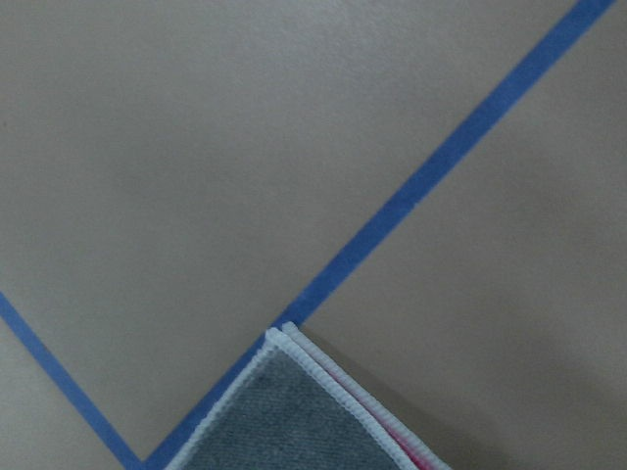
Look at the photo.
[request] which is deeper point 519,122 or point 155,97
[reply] Point 155,97 is more distant.
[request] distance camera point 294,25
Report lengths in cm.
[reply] 19.7 cm or so.
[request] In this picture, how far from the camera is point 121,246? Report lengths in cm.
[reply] Depth: 22.4 cm.
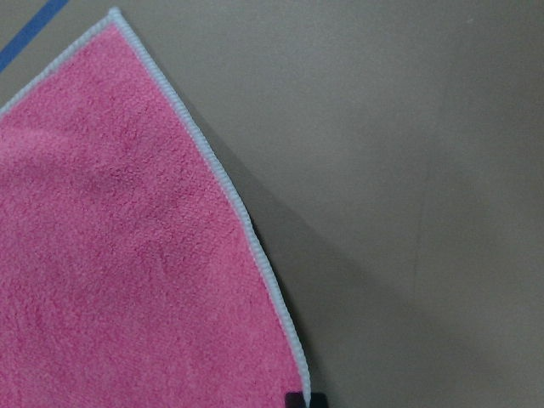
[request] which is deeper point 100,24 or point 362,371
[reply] Point 100,24 is more distant.
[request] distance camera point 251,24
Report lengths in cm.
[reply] 20.3 cm or so.
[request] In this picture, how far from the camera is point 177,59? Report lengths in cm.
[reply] Depth: 21.0 cm.
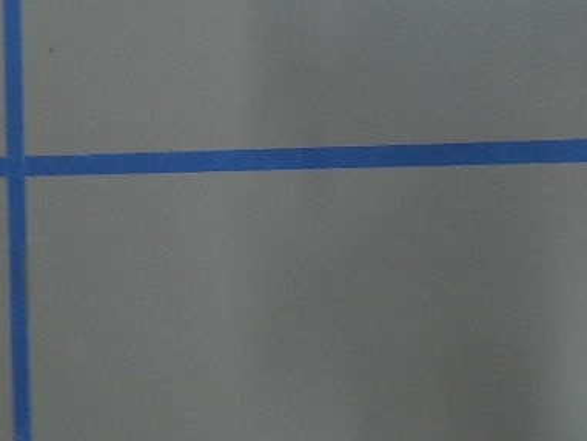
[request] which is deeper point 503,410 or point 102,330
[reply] Point 102,330 is more distant.
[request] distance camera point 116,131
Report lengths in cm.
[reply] 35.5 cm or so.
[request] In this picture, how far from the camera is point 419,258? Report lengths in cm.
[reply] Depth: 31.7 cm.
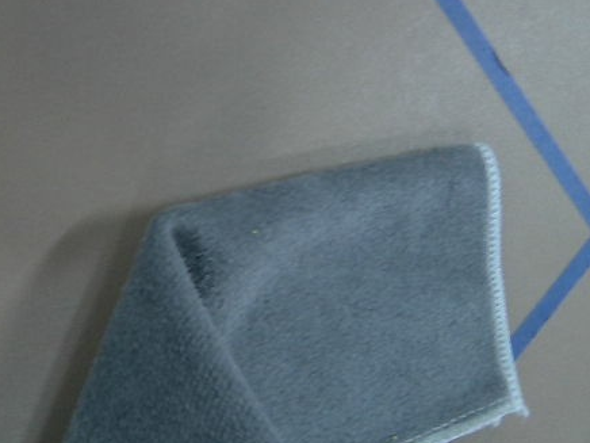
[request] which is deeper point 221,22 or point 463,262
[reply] Point 463,262 is more distant.
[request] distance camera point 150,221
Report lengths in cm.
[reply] 21.3 cm or so.
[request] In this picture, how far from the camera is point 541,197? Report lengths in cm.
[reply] Depth: 28.7 cm.
